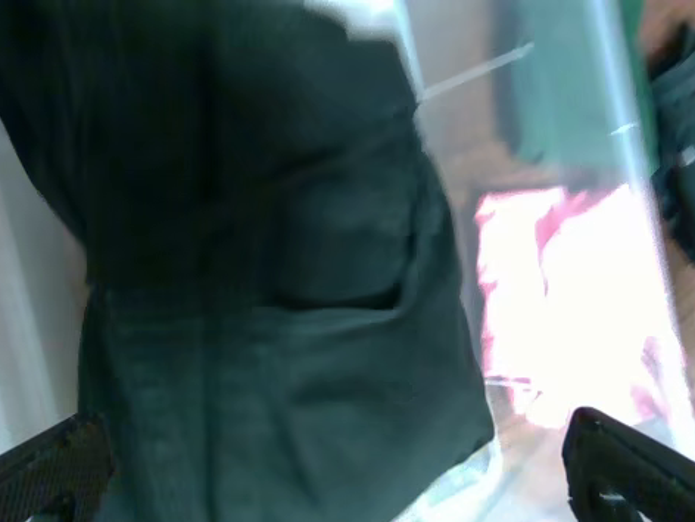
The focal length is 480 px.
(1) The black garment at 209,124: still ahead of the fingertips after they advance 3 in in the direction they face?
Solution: Yes.
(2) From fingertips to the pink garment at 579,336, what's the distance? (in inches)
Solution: 12.2 in.
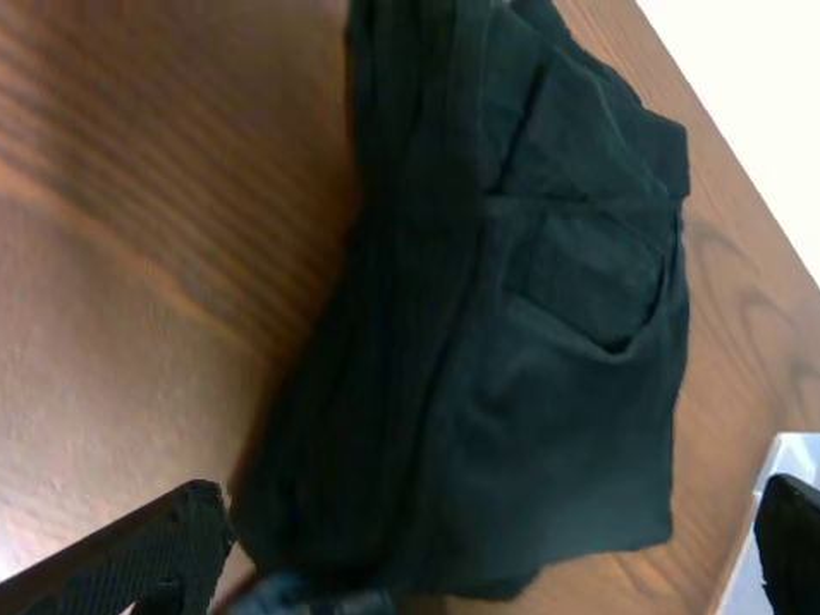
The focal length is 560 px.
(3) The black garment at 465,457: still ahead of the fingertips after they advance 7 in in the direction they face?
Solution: No.
